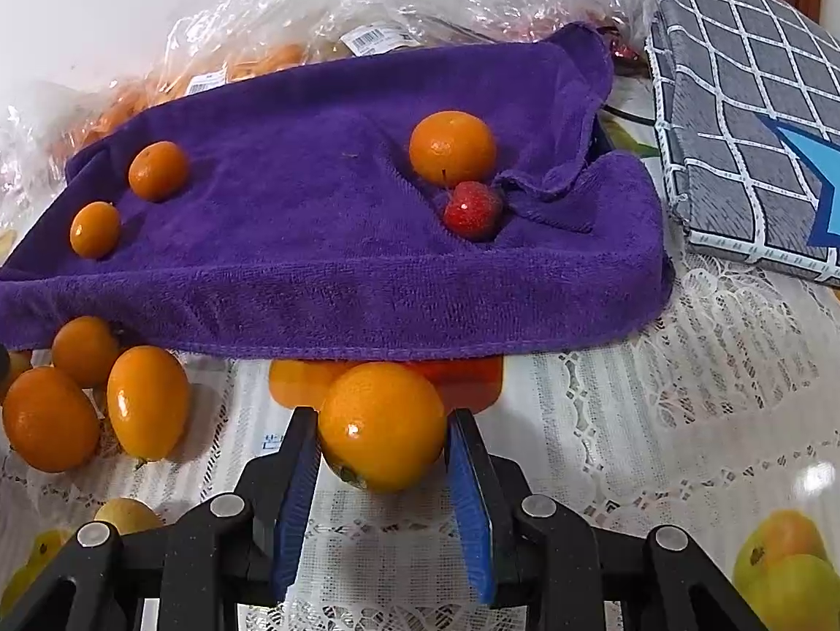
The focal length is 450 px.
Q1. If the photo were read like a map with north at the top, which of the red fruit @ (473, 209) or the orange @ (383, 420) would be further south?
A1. the orange

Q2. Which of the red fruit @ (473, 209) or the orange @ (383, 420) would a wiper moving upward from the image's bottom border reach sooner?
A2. the orange

